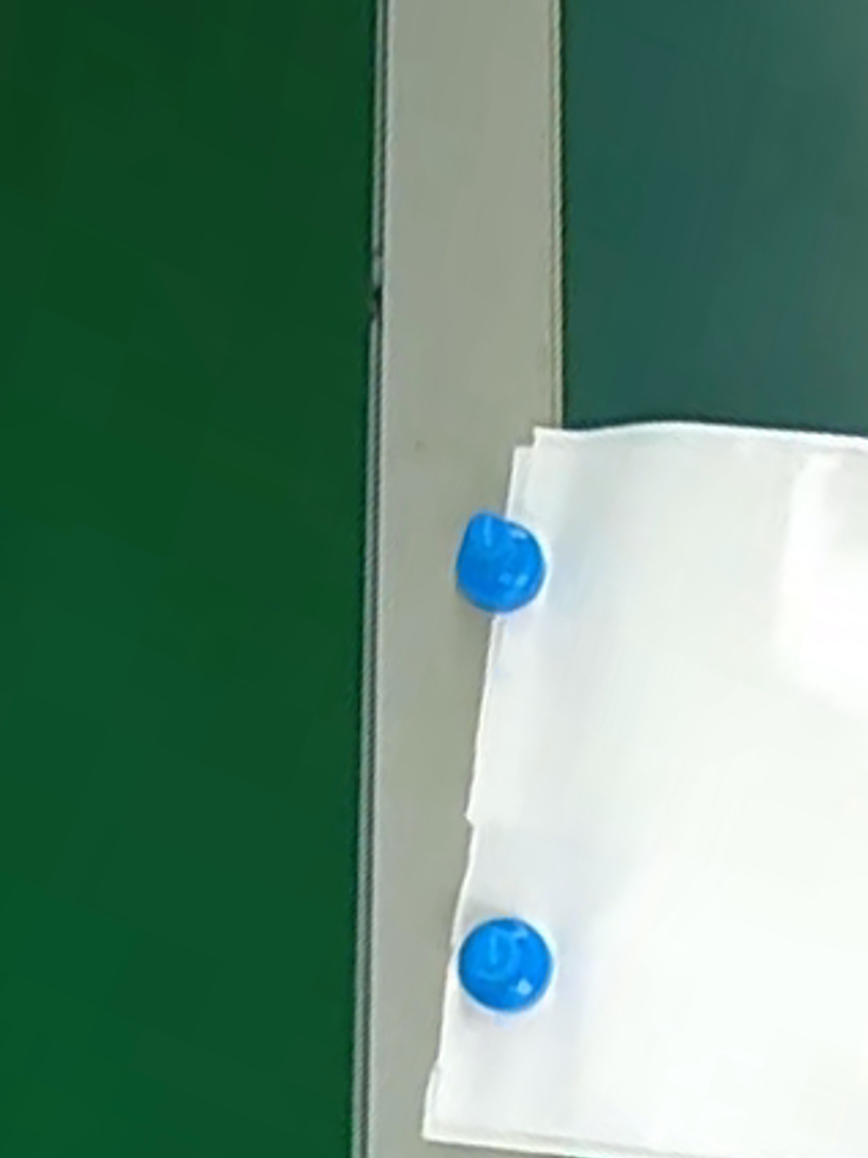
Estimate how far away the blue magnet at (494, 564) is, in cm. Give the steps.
Opposite edges: (492, 512), (492, 618)
True size ≈ 2.2 cm
Size in pixels = 618 - 512 = 106 px
Focal length ≈ 1710 px
Depth = focal length · true size / size in pixels = 1710 · 2.2 / 106 = 35.5 cm
